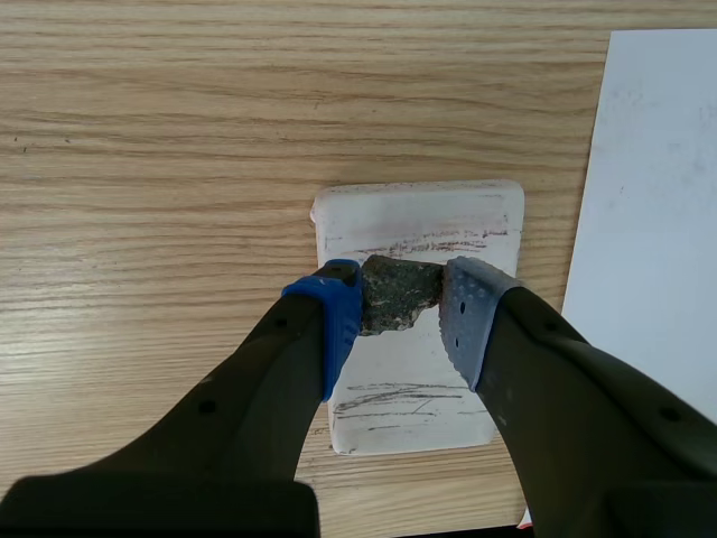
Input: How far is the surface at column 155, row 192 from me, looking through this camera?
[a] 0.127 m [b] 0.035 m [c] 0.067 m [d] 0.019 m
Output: [a] 0.127 m
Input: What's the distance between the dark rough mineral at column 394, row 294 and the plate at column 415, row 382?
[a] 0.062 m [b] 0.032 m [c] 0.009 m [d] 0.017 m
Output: [b] 0.032 m
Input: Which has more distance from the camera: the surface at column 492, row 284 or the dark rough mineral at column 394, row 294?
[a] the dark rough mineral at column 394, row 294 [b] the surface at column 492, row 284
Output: [a] the dark rough mineral at column 394, row 294
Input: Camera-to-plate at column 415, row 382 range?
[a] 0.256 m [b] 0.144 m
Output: [b] 0.144 m
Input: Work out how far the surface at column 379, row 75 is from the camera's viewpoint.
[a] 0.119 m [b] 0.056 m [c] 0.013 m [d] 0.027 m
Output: [a] 0.119 m
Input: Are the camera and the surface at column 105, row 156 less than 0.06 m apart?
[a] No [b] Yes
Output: [a] No
